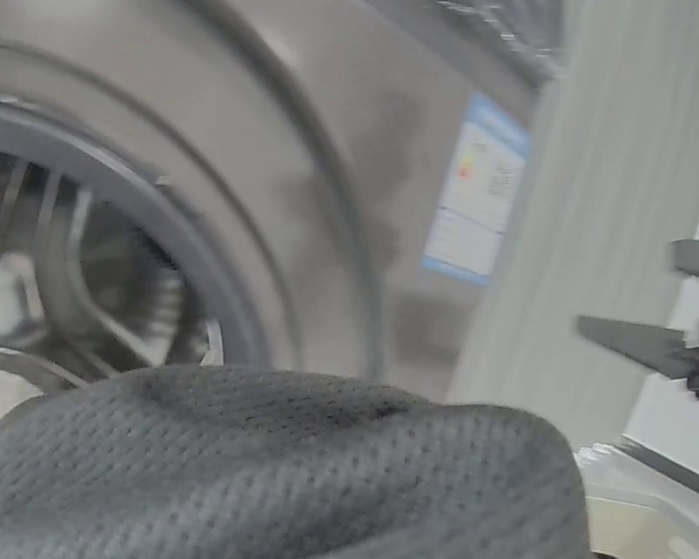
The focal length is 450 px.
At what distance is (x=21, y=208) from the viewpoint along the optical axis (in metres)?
0.365

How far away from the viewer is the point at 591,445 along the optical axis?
5.899 ft

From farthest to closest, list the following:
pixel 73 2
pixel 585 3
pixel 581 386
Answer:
pixel 581 386 > pixel 585 3 > pixel 73 2

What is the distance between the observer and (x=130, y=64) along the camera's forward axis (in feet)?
0.547

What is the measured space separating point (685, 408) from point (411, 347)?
2304mm

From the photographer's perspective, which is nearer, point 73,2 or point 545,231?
point 73,2

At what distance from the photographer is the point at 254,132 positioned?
0.200 metres

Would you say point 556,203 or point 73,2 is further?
point 556,203

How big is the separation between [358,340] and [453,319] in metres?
0.074

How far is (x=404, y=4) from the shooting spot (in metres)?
0.217

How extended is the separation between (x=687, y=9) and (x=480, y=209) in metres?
1.794

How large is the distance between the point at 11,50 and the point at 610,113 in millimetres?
1351

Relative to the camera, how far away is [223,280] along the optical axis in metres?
0.206

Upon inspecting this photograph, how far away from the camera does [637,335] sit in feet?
0.713

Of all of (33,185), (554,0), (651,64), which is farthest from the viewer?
(651,64)

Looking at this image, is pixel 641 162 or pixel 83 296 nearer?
pixel 83 296

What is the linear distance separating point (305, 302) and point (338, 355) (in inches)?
1.57

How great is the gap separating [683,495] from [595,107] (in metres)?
1.774

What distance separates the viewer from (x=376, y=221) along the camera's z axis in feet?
0.797

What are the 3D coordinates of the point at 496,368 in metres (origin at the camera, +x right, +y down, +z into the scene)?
(0.383, 0.225, 1.122)

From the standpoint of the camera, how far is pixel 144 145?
7.04 inches

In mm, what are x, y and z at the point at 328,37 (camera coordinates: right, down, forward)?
(-10, -112, 202)

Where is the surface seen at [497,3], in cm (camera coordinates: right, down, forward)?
(8.3, -16.5, 24.3)
